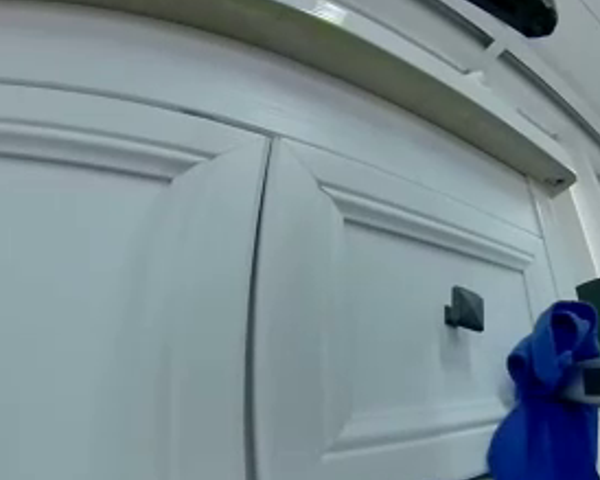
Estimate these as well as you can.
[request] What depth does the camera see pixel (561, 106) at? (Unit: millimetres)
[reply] Approximately 2273 millimetres.
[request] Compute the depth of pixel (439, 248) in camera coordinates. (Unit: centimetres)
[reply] Estimated at 24.6 centimetres.
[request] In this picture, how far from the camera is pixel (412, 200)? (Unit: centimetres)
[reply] Around 25.2 centimetres.
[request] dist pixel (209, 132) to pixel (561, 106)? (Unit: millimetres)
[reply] I get 3213 millimetres.
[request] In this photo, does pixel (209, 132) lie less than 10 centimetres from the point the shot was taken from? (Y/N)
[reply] N
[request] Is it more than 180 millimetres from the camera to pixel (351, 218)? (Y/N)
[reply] Y
